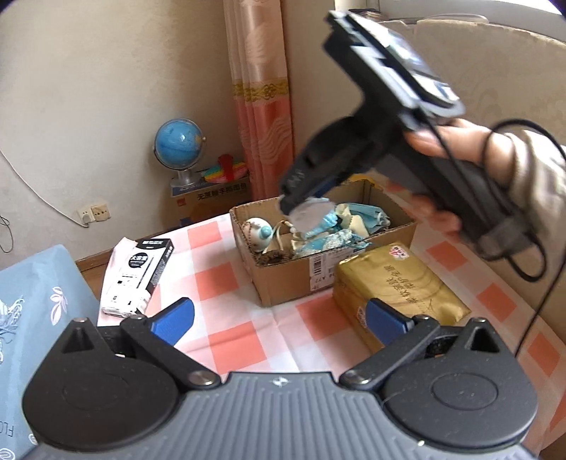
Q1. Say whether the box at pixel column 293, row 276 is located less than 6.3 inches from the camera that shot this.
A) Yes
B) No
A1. B)

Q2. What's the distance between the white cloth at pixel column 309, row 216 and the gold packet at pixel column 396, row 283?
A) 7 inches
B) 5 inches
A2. B)

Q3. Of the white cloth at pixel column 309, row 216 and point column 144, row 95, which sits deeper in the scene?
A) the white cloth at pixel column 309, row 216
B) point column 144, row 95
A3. B)

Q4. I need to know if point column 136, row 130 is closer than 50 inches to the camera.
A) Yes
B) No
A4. A)

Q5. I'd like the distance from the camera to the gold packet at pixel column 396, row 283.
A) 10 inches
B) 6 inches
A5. A)

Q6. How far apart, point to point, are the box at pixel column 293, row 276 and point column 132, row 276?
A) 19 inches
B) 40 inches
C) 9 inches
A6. C)

